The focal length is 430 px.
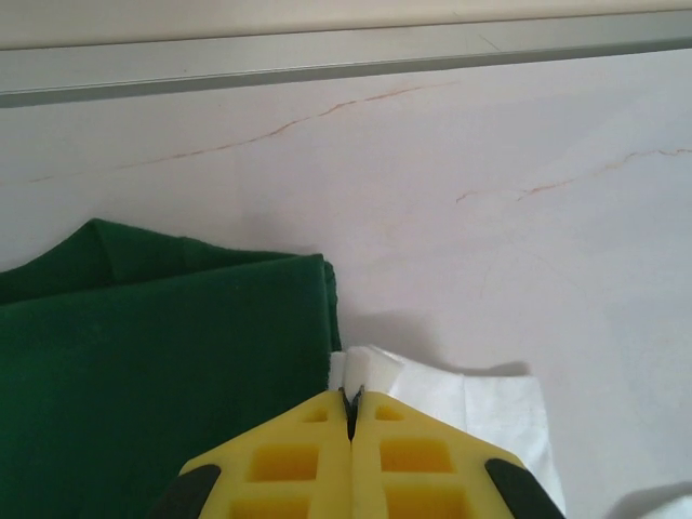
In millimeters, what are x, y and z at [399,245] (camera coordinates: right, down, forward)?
(23, -6, 189)

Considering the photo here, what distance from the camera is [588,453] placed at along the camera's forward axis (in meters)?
0.188

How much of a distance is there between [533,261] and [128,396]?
17.9 cm

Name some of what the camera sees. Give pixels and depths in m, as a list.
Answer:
- green shirt (152, 369): 0.145 m

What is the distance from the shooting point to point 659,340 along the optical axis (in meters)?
0.207

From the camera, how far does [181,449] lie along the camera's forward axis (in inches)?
5.57

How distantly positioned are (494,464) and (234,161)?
6.13 inches

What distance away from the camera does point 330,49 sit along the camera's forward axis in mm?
215

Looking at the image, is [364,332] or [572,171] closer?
[364,332]

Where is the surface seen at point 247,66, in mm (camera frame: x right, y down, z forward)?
(-47, -91, 200)

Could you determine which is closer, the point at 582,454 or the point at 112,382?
the point at 112,382

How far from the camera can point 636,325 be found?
0.675 ft

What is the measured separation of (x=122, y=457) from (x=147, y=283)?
0.057 metres

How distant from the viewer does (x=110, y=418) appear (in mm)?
138

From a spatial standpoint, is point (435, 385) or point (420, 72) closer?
point (435, 385)

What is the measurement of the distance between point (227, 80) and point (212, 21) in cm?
2.7

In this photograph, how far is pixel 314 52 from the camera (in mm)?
212

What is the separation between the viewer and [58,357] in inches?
5.45
